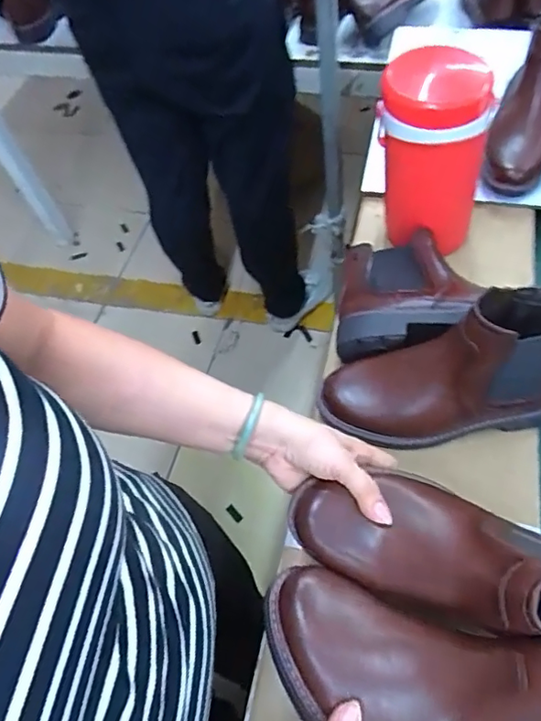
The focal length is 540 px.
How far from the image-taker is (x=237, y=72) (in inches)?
36.91

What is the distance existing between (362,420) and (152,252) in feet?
4.74

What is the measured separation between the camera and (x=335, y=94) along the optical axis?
1.10 metres

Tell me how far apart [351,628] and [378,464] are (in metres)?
0.13

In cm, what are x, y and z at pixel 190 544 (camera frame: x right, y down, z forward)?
(-5.9, 14.1, 43.5)

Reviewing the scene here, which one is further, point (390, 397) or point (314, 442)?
point (390, 397)

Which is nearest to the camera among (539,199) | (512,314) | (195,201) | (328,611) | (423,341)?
(328,611)

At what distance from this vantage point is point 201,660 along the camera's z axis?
15.51 inches

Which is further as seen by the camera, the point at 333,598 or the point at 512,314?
the point at 512,314

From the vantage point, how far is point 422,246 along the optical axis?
2.039 ft

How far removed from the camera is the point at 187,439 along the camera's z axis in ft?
1.51

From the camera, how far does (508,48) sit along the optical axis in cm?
100.7

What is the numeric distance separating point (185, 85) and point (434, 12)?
58.8 centimetres

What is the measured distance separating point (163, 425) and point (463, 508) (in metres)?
0.26

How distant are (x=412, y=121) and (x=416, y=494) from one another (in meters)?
0.38

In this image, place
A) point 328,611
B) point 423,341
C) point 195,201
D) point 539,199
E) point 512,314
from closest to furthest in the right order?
point 328,611
point 512,314
point 423,341
point 539,199
point 195,201

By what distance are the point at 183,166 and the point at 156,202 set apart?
0.469 feet

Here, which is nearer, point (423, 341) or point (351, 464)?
point (351, 464)

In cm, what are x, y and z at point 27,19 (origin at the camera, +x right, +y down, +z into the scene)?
(-51.4, -73.1, 117.0)

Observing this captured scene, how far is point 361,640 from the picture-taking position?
16.69 inches

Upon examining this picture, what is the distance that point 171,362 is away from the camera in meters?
0.46

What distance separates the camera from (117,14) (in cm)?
91.7

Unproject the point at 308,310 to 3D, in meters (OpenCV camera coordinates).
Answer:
(0.117, -0.152, 1.591)
